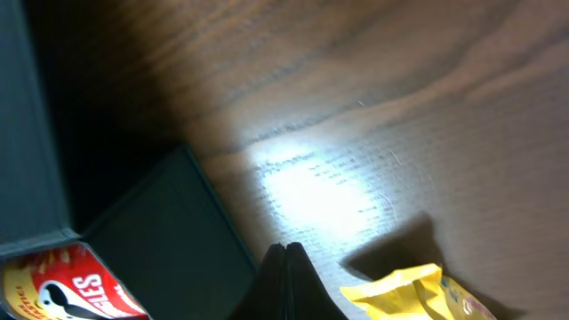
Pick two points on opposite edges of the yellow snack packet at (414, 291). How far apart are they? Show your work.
Actual span ≈ 8.2 cm
Opposite edges: (341, 291), (467, 291)
Span in pixels = 467 - 341 = 126 px
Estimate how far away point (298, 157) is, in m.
0.165
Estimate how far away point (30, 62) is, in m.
0.093
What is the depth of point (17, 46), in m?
0.094
